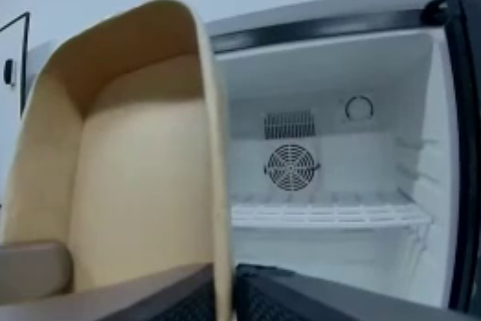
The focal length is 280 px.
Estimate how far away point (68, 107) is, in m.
0.155
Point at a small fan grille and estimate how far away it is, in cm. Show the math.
Pixel: (290, 167)
Opposite edges: (274, 149), (309, 184)
Span in the image = sqrt((309 - 274)^2 + (184 - 149)^2) = 49 px
True span: about 8.5 cm
Distance from the camera = focal length * true span / span in the image = 280 * 8.5 / 49 = 48.6 cm
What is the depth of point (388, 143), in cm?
41.4
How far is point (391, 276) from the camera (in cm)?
40.7
